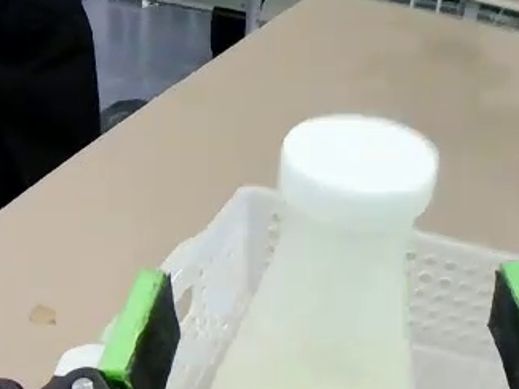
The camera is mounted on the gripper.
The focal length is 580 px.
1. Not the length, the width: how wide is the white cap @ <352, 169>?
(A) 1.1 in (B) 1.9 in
B
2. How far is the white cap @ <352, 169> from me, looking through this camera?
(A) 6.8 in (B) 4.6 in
A
